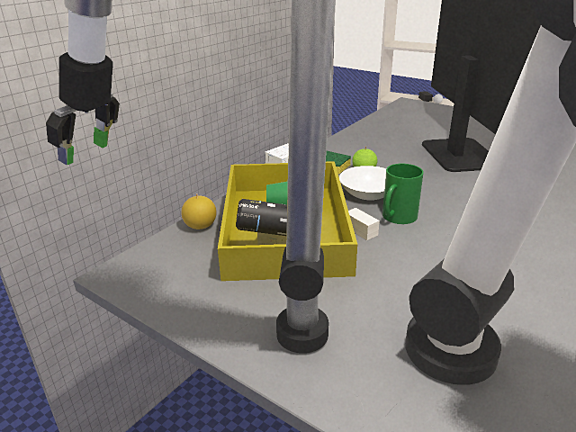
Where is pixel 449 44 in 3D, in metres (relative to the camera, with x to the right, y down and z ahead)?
(0.477, -0.506, 1.473)

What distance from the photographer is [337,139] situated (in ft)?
5.209

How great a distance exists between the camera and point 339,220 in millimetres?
1125

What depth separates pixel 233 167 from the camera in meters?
1.234

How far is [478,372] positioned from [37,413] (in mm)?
1655

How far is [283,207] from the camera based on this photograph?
970mm

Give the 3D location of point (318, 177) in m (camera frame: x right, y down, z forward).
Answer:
(0.040, -0.051, 0.660)

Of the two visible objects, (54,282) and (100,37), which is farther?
(54,282)

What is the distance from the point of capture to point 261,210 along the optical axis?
0.956 m

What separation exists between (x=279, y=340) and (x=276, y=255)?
0.596 feet

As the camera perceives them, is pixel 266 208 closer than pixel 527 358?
No

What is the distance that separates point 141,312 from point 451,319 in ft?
1.717

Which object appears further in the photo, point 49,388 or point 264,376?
point 49,388

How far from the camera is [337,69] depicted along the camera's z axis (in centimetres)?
602.0

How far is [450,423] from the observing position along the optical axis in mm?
677

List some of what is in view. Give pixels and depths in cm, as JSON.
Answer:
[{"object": "jar", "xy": [262, 217], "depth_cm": 95.3}, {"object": "mug", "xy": [402, 193], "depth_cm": 109.4}]

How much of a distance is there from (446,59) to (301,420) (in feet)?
3.924

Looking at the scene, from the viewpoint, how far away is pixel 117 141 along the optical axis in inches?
53.10
